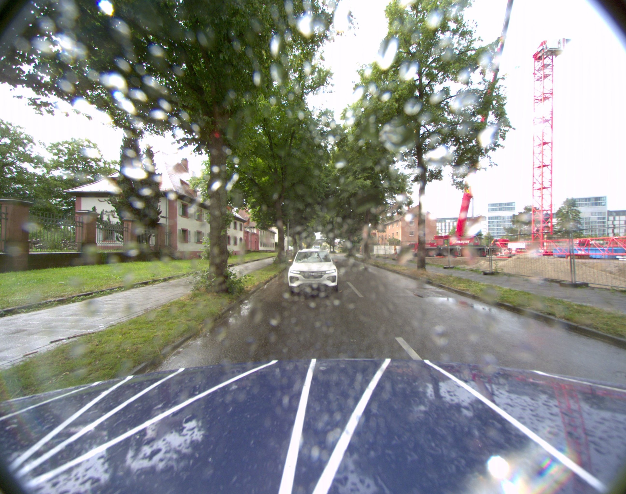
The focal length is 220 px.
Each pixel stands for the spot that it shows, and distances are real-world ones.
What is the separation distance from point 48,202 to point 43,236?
18.2 metres

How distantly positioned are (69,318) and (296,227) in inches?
1027

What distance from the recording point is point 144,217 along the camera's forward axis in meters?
20.0

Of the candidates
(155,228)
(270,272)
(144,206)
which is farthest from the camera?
(155,228)

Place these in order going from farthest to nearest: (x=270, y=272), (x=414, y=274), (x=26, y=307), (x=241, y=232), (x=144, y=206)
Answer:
(x=241, y=232) > (x=144, y=206) > (x=270, y=272) > (x=414, y=274) > (x=26, y=307)

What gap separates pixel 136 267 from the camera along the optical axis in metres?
14.0

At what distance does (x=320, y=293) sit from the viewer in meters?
7.74

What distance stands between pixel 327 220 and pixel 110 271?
225ft

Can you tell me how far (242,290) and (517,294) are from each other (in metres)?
8.83

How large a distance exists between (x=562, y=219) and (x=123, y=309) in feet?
368

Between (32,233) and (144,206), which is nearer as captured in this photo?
(32,233)

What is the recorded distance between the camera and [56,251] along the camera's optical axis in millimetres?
14609

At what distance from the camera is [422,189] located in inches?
450

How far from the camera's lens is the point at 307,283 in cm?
673

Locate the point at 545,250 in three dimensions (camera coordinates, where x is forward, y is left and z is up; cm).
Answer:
(3633, -3828, -21)

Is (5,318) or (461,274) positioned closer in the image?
(5,318)

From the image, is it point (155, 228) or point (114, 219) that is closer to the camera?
point (155, 228)

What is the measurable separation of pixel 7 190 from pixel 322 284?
121 ft

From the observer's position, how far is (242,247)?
146 feet

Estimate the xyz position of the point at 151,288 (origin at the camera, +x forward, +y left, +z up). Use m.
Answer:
(8.12, 6.02, -1.45)

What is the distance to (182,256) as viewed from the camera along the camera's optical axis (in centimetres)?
2480

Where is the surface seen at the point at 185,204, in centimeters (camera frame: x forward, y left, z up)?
(2546, 1492, 521)

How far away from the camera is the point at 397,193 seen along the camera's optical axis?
1980 centimetres
